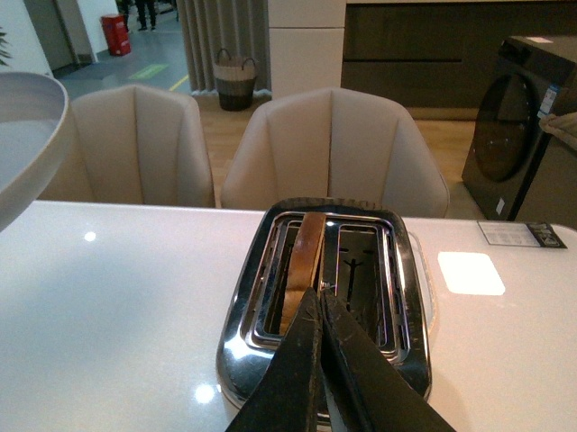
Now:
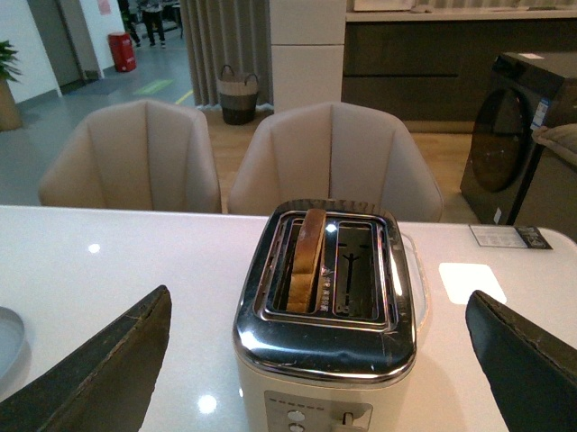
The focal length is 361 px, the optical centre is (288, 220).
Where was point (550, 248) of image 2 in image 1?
[564, 247]
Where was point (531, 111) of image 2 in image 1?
[538, 98]
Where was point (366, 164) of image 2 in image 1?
[368, 154]
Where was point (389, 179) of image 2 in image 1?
[391, 171]
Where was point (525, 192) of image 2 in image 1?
[529, 182]
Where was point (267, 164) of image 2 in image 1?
[262, 154]
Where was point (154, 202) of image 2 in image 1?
[144, 193]
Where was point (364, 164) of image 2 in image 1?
[366, 154]
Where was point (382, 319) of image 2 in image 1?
[391, 346]
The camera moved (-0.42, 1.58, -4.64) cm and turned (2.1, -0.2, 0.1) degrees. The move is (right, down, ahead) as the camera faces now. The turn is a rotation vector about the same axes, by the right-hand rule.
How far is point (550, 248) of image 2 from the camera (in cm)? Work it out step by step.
In image 1: (564, 247)
Lens distortion: small
With the camera's turn undone = (564, 247) rotated by (-2.1, 0.2, -0.1) degrees = (567, 260)
Disparity in x = 567 - 550 = 17 px
Pixels from centre = 567 - 288 = 279 px
Depth = (focal length * move right - pixels from centre * move ahead) / disparity = (361 * (-0.42) - 279 * (-4.64)) / 17 = (-151.62 - (-1294.56)) / 17 = 1142.94 / 17 = 67.2 cm
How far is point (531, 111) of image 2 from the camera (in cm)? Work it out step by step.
In image 1: (538, 98)
Lens distortion: small
With the camera's turn undone = (538, 98) rotated by (-2.1, 0.2, -0.1) degrees = (537, 112)
Disparity in x = 537 - 531 = 6 px, too small to triangulate
Estimated depth ~ 162.6 cm
